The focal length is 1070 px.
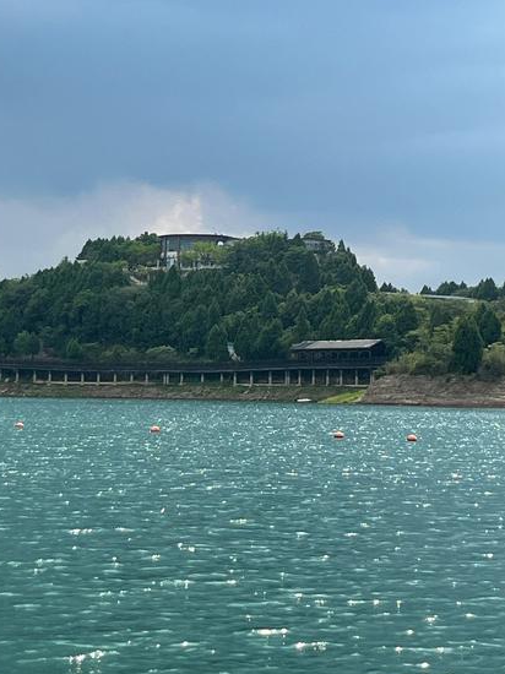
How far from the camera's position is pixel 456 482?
65.2 metres

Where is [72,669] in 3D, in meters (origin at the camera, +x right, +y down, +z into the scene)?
(-4.21, 7.81, 25.18)

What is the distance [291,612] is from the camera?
1220 inches

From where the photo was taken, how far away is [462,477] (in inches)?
2686

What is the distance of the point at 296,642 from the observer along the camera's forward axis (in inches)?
1090

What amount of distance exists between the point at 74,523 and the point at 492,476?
32605mm

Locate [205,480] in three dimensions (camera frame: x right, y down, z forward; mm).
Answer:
(-2784, 8488, 63104)

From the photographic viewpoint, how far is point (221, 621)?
29639 millimetres

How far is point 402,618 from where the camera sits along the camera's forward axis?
3044cm

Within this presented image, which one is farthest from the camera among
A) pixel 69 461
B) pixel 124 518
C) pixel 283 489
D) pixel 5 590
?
pixel 69 461

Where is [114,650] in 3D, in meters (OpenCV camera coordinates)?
(-3.45, 7.82, 26.80)

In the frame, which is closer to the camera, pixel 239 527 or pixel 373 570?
pixel 373 570

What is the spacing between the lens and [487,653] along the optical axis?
27115 millimetres

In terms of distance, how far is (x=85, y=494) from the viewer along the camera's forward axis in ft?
185

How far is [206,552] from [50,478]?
26.4m

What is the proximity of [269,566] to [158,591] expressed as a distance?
17.0 ft

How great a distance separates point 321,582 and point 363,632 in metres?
6.11

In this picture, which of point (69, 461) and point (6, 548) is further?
point (69, 461)

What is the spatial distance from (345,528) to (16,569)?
15215mm

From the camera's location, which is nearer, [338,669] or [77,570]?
[338,669]

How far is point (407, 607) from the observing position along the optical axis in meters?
31.8

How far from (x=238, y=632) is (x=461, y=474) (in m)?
43.6

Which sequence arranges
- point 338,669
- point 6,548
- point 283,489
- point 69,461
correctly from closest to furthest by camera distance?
point 338,669, point 6,548, point 283,489, point 69,461
